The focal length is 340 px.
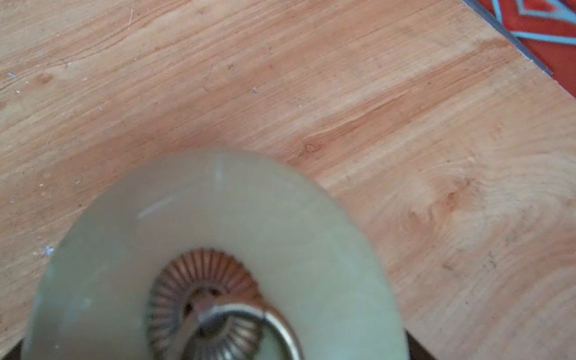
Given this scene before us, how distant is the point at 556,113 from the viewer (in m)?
0.227

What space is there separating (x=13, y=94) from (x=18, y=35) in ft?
0.144

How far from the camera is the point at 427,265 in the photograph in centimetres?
18.2

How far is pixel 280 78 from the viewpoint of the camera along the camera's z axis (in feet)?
0.670

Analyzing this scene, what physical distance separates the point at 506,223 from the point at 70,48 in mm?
257

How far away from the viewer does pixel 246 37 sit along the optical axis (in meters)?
0.211

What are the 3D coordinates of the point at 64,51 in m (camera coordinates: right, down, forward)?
(-0.140, -0.075, 0.184)

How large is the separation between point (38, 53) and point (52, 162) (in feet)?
0.245

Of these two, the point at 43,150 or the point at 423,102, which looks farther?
the point at 423,102

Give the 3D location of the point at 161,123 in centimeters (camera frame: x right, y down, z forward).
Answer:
(-7.1, -2.9, 18.0)

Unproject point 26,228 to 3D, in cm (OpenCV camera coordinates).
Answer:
(-12.8, 2.3, 14.9)

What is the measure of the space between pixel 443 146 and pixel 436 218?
0.039m

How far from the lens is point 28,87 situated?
0.565 feet

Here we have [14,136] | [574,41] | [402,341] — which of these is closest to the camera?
[402,341]

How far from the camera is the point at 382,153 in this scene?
7.80 inches

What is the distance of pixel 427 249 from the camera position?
184mm

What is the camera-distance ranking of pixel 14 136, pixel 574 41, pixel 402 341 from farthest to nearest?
pixel 574 41 > pixel 14 136 > pixel 402 341

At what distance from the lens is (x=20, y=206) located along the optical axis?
152mm

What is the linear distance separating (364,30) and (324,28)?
0.084ft

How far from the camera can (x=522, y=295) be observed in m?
0.185

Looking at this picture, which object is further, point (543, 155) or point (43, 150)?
point (543, 155)

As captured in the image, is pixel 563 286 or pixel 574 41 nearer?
pixel 563 286

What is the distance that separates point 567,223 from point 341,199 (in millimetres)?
107
